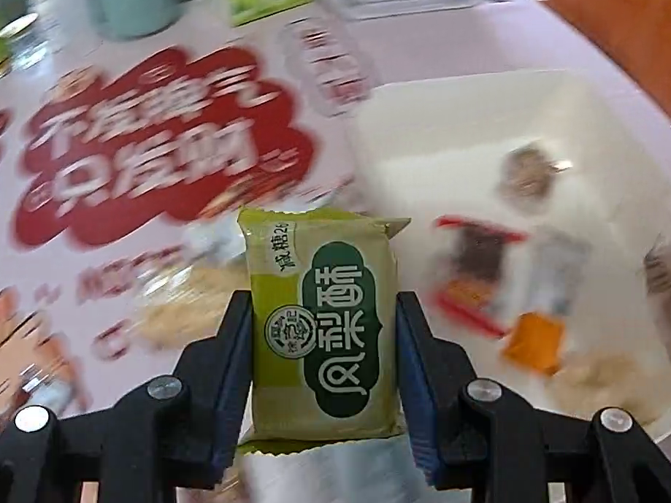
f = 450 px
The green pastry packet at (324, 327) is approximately 3.5 centimetres in width.
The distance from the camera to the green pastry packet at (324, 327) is 10.6 centimetres.
